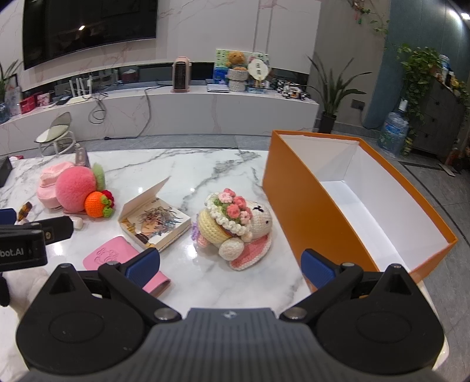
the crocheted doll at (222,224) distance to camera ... 9.8 in.
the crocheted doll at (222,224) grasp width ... 2.8 in.
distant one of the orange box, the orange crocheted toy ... The orange box.
